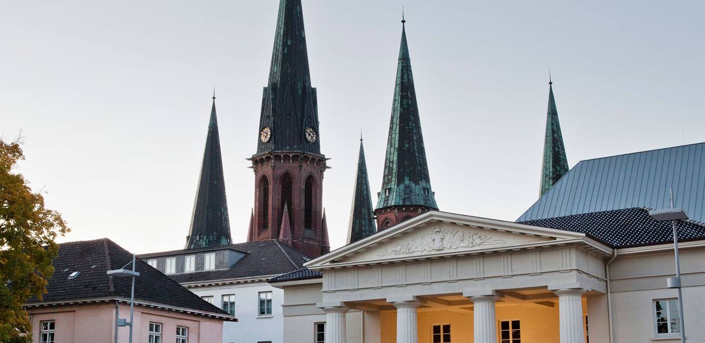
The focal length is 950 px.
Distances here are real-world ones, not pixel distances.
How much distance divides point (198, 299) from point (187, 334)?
254cm

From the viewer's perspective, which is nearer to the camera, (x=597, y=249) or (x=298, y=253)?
(x=597, y=249)

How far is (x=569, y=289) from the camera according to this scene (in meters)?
33.8

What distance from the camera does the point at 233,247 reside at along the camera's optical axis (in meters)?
70.6

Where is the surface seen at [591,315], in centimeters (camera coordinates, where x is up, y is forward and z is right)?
(-541, 3608, 894)

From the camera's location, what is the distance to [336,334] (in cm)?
3916

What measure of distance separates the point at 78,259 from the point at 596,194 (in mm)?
28157

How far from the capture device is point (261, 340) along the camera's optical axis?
201ft

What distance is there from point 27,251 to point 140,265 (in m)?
13.9

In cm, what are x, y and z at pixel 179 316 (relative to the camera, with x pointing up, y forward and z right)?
(-741, 4820, -884)

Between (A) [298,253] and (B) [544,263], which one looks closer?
(B) [544,263]

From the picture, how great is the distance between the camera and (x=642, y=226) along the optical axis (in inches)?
1466

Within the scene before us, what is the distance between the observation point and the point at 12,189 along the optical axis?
3449 cm

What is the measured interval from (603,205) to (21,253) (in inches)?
1227

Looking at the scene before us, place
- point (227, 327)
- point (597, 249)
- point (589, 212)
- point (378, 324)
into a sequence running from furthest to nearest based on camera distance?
1. point (227, 327)
2. point (589, 212)
3. point (378, 324)
4. point (597, 249)

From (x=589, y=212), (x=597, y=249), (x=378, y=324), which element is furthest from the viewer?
(x=589, y=212)

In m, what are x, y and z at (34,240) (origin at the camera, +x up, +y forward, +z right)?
(-2.60, 35.52, -12.02)

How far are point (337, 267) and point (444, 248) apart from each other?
4.96 meters

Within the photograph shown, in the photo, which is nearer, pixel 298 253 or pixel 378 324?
pixel 378 324

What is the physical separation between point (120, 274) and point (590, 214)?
70.2 feet

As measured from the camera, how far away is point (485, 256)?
1419 inches

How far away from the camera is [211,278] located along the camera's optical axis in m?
66.1

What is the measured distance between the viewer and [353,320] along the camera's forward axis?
41.7m
